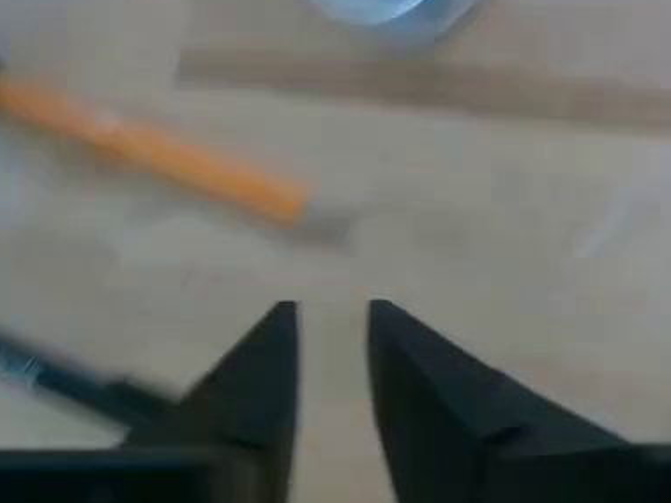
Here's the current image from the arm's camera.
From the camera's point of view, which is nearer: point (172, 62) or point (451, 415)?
point (451, 415)

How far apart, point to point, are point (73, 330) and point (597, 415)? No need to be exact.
6 inches

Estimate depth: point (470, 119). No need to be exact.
5 inches

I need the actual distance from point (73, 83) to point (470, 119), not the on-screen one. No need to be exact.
5 inches

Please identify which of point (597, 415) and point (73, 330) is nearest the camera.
point (597, 415)

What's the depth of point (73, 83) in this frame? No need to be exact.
7 inches

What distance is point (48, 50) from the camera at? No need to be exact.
7 inches

